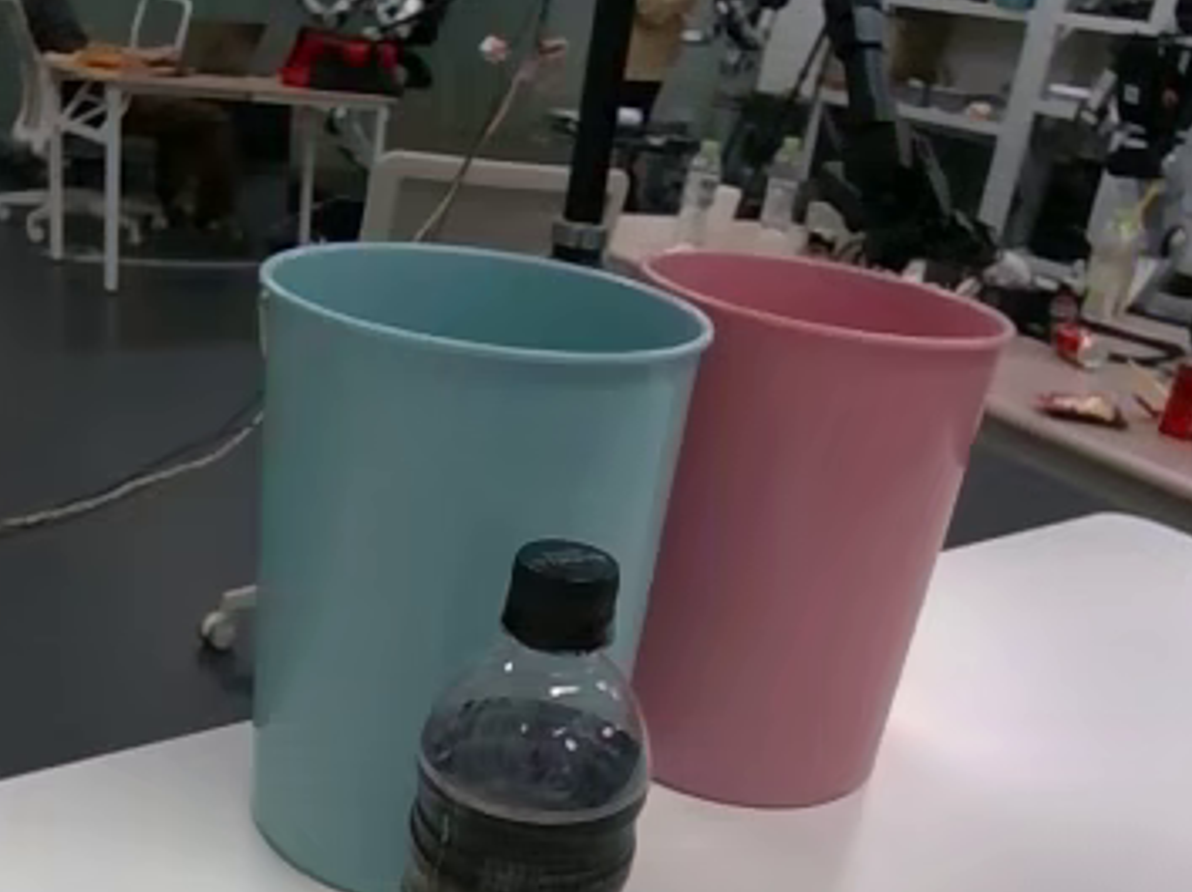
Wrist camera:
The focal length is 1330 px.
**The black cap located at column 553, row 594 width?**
2.9 centimetres

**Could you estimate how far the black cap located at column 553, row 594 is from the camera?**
35.7 centimetres

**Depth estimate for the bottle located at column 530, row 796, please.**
36.2 centimetres

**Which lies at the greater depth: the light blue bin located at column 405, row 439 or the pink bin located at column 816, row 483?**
the pink bin

